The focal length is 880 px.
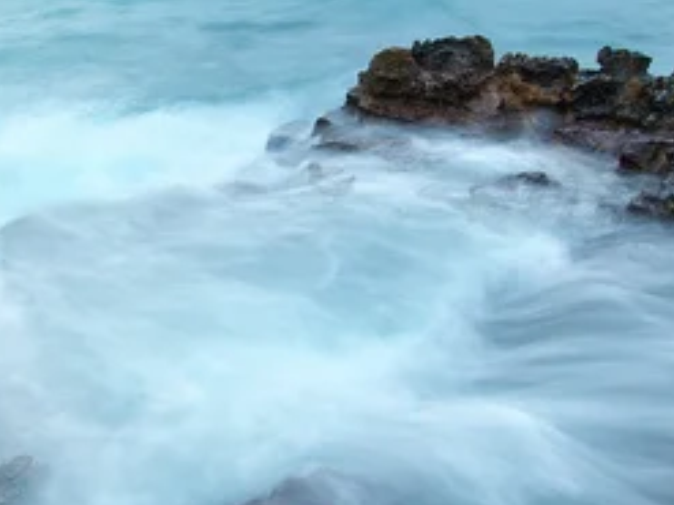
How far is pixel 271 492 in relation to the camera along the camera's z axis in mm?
4422

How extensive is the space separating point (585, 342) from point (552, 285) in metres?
0.85

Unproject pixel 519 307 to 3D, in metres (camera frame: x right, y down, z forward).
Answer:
(1.33, 0.40, 6.66)

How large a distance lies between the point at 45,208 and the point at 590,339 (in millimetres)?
5408

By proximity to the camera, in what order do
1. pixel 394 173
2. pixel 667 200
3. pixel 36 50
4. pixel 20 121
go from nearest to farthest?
pixel 667 200 < pixel 394 173 < pixel 20 121 < pixel 36 50

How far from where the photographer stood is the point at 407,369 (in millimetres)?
5810

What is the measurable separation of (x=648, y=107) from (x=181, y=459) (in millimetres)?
7010

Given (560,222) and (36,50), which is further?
(36,50)

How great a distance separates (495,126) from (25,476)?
23.3 feet

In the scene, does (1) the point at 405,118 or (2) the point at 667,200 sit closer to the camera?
(2) the point at 667,200

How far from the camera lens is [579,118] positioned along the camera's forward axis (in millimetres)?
10009

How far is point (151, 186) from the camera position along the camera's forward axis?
9.62 meters

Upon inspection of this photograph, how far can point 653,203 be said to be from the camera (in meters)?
7.64

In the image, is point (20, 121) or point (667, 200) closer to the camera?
point (667, 200)

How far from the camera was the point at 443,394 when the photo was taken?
18.1ft

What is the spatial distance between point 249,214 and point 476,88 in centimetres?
337

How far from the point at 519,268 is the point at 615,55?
4.30 metres

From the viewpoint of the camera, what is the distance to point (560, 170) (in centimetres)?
908

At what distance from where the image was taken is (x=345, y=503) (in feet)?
14.3

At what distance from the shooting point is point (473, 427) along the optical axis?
16.6ft

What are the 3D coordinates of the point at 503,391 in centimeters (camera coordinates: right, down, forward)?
(101, 85, 556)

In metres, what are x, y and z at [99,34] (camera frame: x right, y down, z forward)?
(-5.29, -4.86, 19.11)

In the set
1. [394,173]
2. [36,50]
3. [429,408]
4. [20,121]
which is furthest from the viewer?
[36,50]
